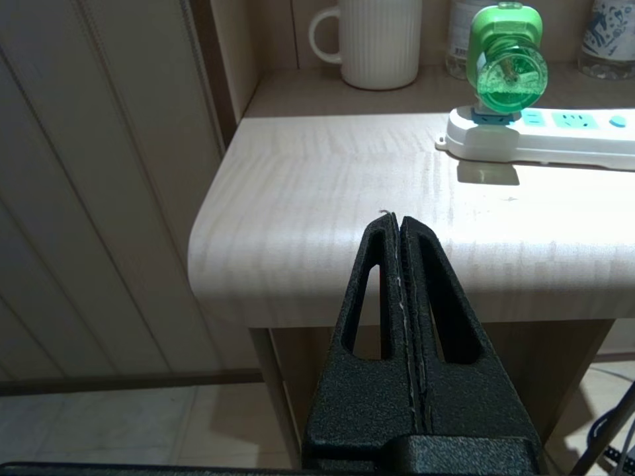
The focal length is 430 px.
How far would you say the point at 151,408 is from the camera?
1053 mm

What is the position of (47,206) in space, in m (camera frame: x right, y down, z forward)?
(-0.456, -0.053, 0.778)

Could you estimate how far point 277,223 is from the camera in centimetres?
30.9

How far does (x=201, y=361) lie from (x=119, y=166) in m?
0.539

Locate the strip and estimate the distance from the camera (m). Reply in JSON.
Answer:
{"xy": [571, 136], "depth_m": 0.315}

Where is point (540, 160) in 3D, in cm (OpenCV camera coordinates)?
(18.0, -6.3, 33.0)

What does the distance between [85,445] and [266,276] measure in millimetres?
974

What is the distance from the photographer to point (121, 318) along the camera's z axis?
37.78 inches

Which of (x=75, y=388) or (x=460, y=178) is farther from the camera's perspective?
(x=75, y=388)

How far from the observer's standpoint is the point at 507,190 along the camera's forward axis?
31.2 cm

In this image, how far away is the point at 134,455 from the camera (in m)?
0.977

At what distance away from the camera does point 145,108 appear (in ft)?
2.092

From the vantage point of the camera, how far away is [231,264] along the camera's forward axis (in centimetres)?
29.6

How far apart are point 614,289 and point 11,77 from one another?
0.747 metres

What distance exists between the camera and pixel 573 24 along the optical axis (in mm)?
486

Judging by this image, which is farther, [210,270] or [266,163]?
[266,163]

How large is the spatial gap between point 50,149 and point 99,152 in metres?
0.073

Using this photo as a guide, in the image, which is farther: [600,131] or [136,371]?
[136,371]
